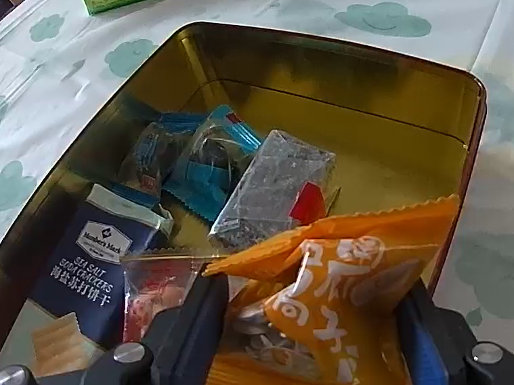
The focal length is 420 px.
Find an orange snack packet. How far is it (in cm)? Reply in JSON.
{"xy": [312, 327], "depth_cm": 9.0}
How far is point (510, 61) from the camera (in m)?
0.247
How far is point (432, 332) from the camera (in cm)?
8.2
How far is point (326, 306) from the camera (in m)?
0.092
